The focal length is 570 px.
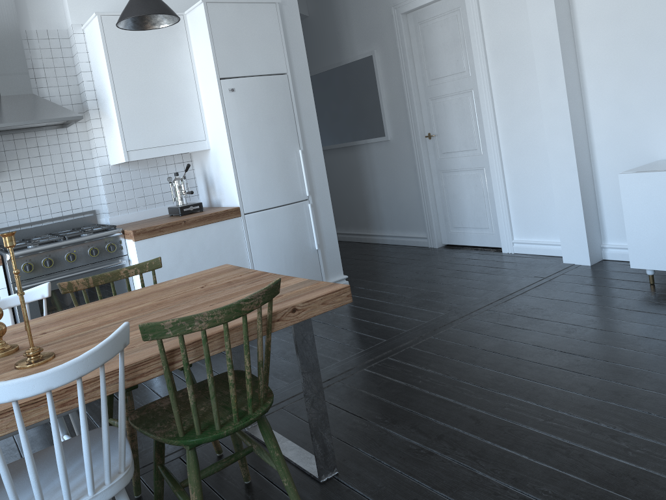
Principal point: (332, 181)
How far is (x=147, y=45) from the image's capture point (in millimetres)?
4132

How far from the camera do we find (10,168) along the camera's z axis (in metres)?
4.05

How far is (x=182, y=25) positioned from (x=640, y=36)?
3.26m

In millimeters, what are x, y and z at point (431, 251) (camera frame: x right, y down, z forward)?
(975, 692, 5668)

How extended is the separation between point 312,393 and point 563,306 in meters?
2.06

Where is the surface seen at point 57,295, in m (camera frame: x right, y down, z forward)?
(-1.73, 0.72, 3.60)

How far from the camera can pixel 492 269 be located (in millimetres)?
4643

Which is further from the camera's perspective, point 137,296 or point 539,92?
point 539,92

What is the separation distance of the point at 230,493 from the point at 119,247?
2111 millimetres

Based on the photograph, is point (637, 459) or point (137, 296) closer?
point (637, 459)

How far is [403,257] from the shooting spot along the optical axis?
561cm

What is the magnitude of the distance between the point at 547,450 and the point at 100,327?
1672 millimetres

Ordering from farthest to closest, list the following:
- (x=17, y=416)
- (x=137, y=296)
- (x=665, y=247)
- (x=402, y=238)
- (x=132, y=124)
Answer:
(x=402, y=238), (x=132, y=124), (x=665, y=247), (x=137, y=296), (x=17, y=416)

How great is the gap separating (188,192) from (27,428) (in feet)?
7.59

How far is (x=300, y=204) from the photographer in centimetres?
445

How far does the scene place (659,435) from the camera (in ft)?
6.74

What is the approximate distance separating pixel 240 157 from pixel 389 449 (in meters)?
2.44

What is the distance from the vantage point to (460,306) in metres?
3.83

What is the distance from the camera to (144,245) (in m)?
3.75

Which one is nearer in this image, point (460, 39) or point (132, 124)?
point (132, 124)

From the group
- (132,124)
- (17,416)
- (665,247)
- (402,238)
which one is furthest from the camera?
(402,238)

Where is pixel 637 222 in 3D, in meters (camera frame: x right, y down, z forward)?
(1.90, 0.25, 3.58)

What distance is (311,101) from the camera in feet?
15.3
